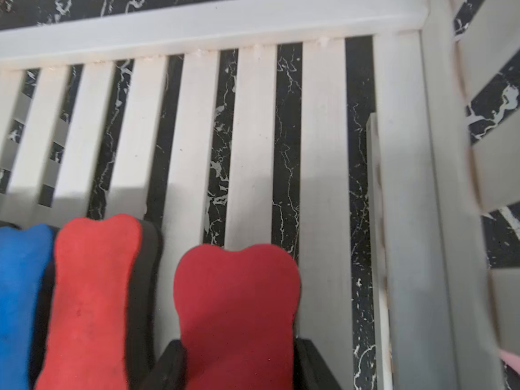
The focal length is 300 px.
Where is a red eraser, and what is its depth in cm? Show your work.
Pixel: (235, 289)
Opposite edges: (183, 346), (293, 346)
Size in pixels = 293 - 183 = 110 px
Physical size: about 3.1 cm
Distance = focal length * physical size / size in pixels = 300 * 3.1 / 110 = 8.5 cm
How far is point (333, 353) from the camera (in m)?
0.111
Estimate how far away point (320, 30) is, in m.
0.147
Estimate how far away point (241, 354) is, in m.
0.085
